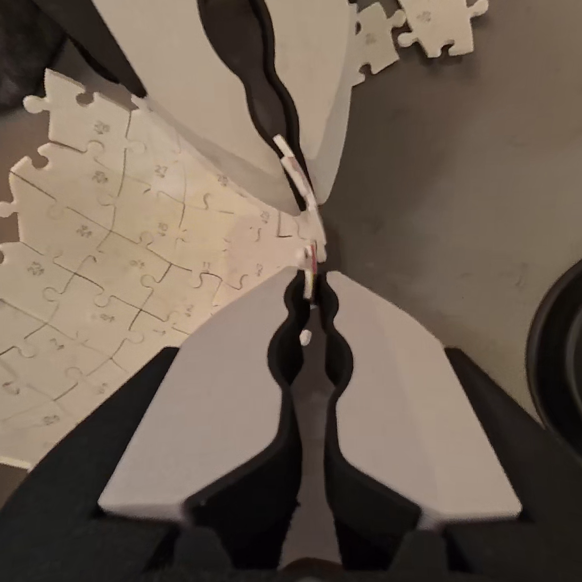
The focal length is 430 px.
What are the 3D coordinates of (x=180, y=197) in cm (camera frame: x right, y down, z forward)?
(-4.4, -3.6, 17.8)

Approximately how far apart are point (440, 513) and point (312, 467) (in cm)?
11.7

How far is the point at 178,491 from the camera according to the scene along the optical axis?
0.212 feet

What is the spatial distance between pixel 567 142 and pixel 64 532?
18.3 cm

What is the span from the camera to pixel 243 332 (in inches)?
3.91

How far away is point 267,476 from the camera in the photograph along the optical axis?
68mm

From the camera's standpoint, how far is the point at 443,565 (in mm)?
54

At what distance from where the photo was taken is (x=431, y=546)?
56 millimetres

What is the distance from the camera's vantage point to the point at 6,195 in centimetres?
24.7

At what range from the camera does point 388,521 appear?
65 mm

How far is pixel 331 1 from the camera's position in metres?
0.11

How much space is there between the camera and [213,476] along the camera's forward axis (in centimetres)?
6.7

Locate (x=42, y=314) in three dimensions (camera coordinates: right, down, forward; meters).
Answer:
(-0.093, 0.010, 0.168)

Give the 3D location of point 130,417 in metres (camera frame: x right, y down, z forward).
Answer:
(-0.029, 0.023, 0.078)
